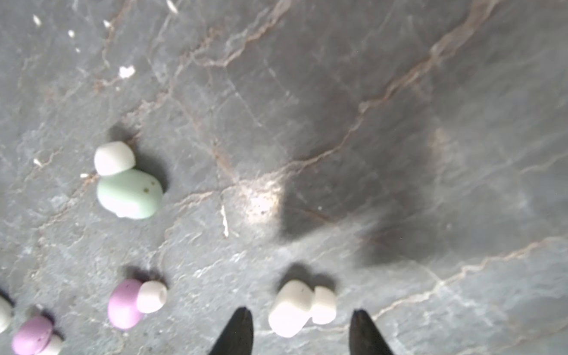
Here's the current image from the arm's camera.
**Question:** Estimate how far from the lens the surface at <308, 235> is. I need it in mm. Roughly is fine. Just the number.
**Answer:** 111

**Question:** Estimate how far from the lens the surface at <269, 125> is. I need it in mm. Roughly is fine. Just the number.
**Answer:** 94

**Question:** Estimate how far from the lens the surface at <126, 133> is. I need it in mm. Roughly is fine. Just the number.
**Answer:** 108

